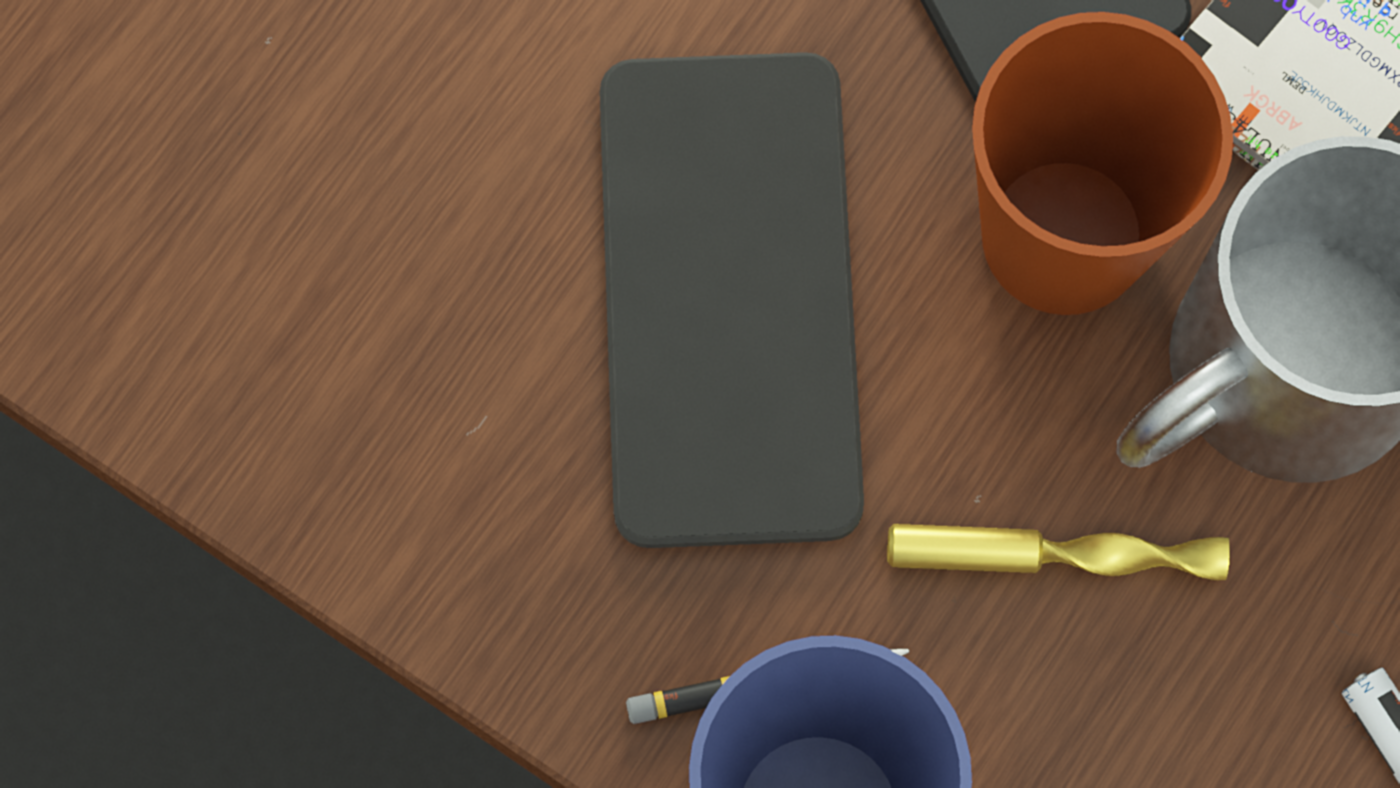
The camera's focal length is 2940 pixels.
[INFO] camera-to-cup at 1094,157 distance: 36 inches.
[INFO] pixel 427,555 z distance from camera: 35 inches.
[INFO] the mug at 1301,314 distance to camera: 36 inches.
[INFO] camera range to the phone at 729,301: 36 inches.
